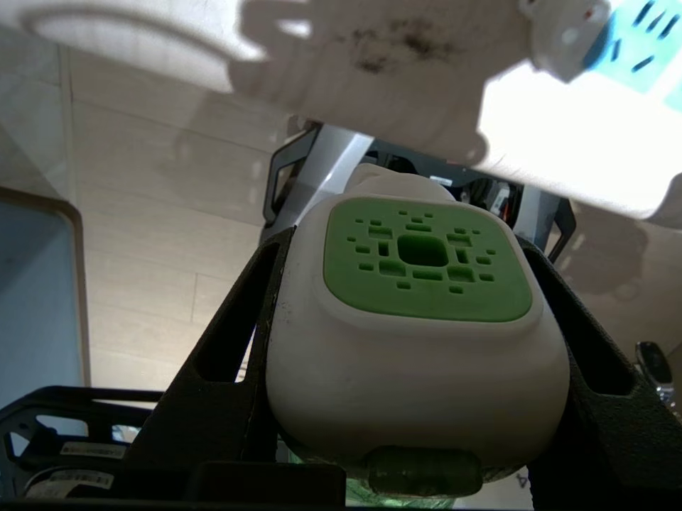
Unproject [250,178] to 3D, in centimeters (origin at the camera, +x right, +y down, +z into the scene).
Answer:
(-17.8, -15.1, 91.9)

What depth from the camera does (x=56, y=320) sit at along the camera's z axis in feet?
3.200

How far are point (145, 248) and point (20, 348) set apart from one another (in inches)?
11.50

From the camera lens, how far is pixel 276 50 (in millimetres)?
218

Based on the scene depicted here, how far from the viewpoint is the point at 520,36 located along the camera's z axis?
21.2 cm

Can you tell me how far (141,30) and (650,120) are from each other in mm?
253

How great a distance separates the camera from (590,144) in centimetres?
24.3

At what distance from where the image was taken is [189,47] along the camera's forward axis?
8.64 inches

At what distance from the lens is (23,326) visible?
860 mm

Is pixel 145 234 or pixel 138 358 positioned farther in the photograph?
pixel 138 358

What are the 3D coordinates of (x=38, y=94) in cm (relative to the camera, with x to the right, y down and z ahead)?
(-60.4, -32.1, 94.4)

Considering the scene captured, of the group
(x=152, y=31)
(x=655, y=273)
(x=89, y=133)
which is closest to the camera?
(x=152, y=31)

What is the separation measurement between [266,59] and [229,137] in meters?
0.759

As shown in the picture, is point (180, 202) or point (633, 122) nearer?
point (633, 122)

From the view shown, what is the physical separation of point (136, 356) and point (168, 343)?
0.111m

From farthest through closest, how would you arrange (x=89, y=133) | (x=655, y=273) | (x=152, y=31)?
(x=655, y=273) → (x=89, y=133) → (x=152, y=31)

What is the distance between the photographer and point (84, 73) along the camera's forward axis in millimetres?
929

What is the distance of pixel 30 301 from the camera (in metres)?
0.863

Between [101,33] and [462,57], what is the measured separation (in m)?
0.169

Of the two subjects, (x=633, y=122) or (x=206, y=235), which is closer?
(x=633, y=122)

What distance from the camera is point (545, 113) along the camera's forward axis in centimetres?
23.3

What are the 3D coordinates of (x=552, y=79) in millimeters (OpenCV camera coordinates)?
(103, -86, 222)

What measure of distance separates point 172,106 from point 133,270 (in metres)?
0.372
